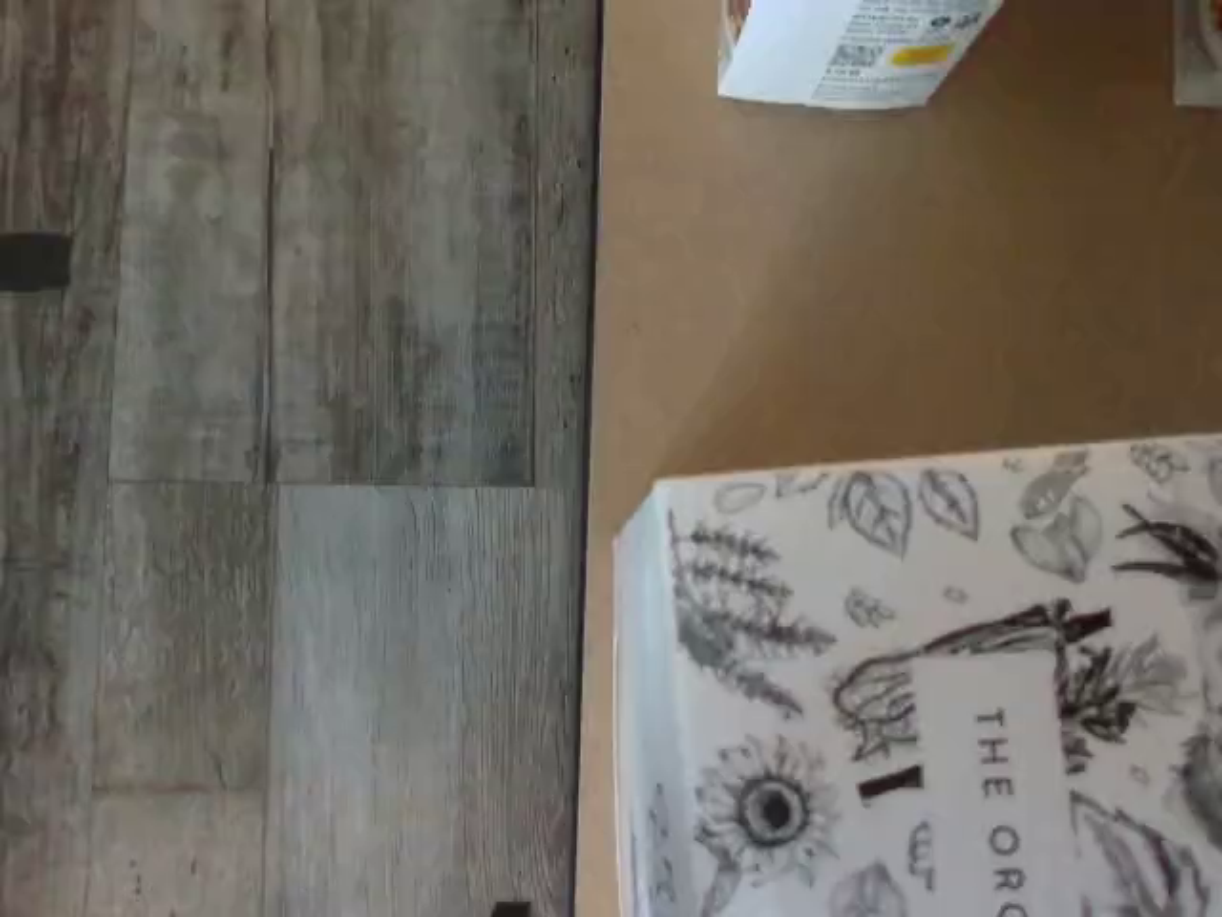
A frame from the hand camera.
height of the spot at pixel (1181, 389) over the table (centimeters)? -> Its height is 0.0 cm.
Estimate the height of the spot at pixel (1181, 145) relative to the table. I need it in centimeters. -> Its height is 0.0 cm.
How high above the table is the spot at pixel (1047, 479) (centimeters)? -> It's 18.2 cm up.
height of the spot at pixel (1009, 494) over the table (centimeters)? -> It's 18.2 cm up.
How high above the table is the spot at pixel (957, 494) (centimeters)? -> Its height is 18.2 cm.
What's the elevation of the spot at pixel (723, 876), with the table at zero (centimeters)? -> Its height is 18.2 cm.
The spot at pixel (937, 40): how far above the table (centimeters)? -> Its height is 4.2 cm.
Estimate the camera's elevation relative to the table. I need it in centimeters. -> It's 30.4 cm up.
